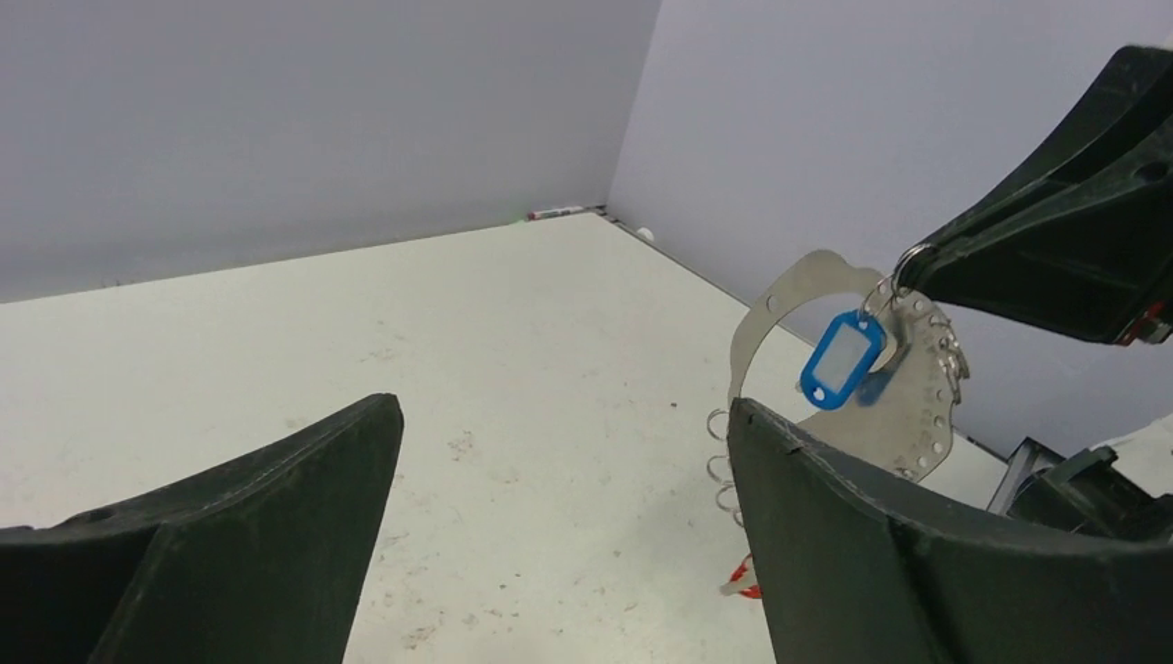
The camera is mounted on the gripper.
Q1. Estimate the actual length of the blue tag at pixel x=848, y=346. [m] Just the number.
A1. 0.041

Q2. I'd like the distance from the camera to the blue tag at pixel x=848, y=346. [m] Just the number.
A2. 0.231

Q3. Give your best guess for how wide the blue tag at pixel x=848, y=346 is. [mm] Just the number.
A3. 21

